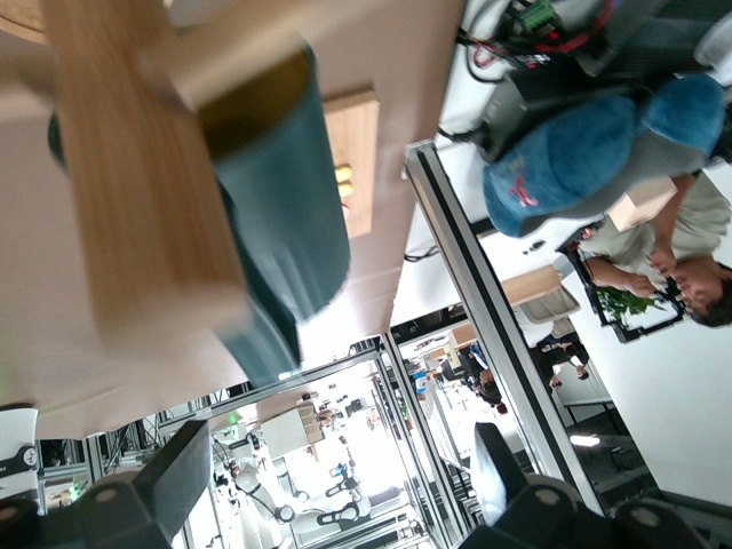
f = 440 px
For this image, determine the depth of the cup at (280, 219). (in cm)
12.8 cm
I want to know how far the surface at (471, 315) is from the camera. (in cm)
55.0 cm
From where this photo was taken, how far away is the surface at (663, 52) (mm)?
508 mm
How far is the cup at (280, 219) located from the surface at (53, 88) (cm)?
6.0 cm
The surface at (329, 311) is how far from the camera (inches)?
48.0 in
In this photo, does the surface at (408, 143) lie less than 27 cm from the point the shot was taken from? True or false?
false
